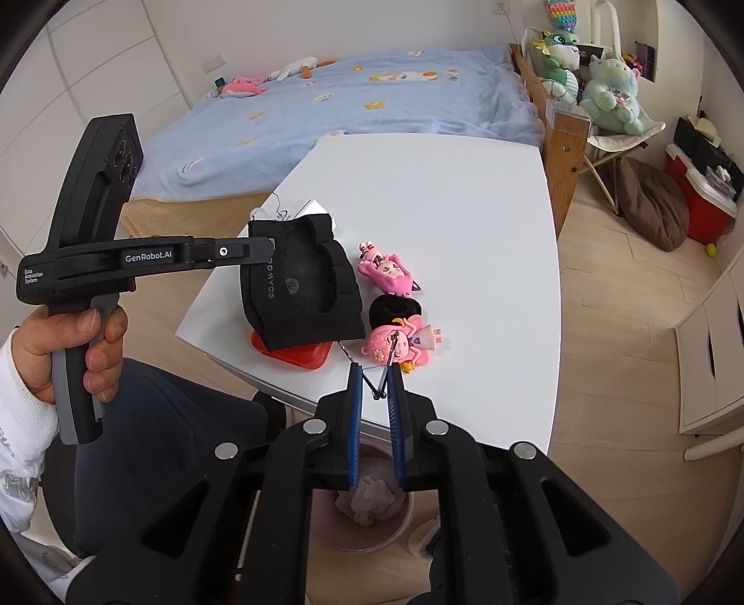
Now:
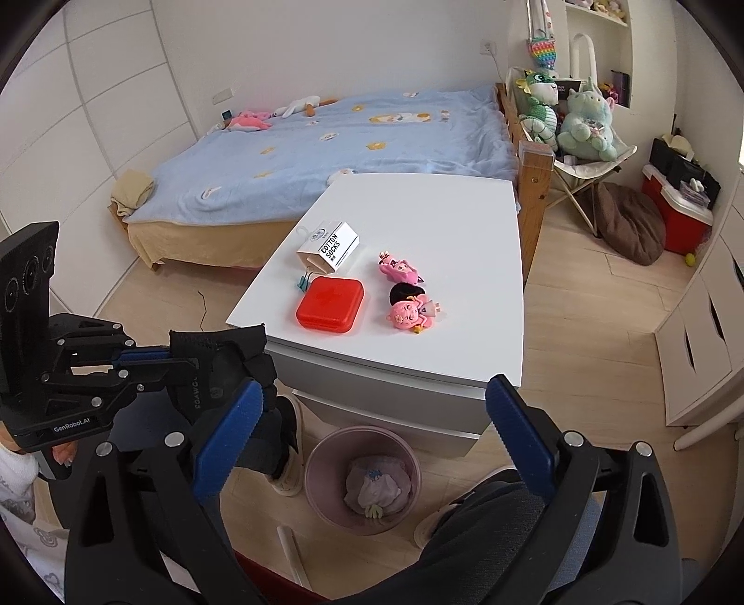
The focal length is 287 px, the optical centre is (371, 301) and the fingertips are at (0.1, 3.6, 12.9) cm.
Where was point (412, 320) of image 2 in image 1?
[399, 357]
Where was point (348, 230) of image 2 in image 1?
[317, 210]
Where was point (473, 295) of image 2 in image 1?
[490, 312]
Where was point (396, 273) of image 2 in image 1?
[380, 278]
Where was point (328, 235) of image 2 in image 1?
[291, 219]
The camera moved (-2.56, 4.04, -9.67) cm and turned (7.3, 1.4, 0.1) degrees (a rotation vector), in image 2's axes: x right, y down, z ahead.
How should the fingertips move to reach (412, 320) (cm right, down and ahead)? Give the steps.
In image 1: (399, 357)
Lens distortion: small
Without the rotation = (399, 357) rotated by (-7.3, -1.4, -0.1) degrees = (393, 396)
Parallax in y = 396 - 320 = 76 px
Pixels from centre = 396 - 301 = 95 px
Depth = (focal length * move down - pixels from centre * move ahead) / parallax = (287 * 4.04 - 95 * (-9.67)) / 76 = (1159.48 - (-918.65)) / 76 = 2078.13 / 76 = 27.3 cm
Right of the camera = (x - centre x) * depth / focal length = (412 - 371) * 27.3 / 287 = 3.9 cm
Down from the camera = (y - centre y) * depth / focal length = (320 - 301) * 27.3 / 287 = 1.8 cm
Offset = (right, down, depth) - fingertips = (3.9, 1.8, 27.3) - (0.1, 3.6, 12.9) = (3.8, -1.8, 14.4) cm
Is that point where the fingertips would close? no
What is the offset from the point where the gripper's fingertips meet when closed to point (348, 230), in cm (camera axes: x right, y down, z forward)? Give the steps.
In image 1: (317, 210)
Lens distortion: small
Without the rotation = (317, 210) rotated by (-7.3, -1.4, -0.1) degrees = (311, 249)
Parallax in x = 311 - 348 = -37 px
Pixels from centre = 311 - 371 = -60 px
Depth = (focal length * move right - pixels from centre * move ahead) / parallax = (287 * (-2.56) - (-60) * (-9.67)) / (-37) = (-734.72 - 580.2) / (-37) = -1314.92 / (-37) = 35.5 cm
Right of the camera ~ -3.0 cm
Down from the camera ~ -8.9 cm
Offset = (right, down, depth) - fingertips = (-3.0, -8.9, 35.5) - (0.1, 3.6, 12.9) = (-3.1, -12.5, 22.6) cm
Is that point where the fingertips would close? no
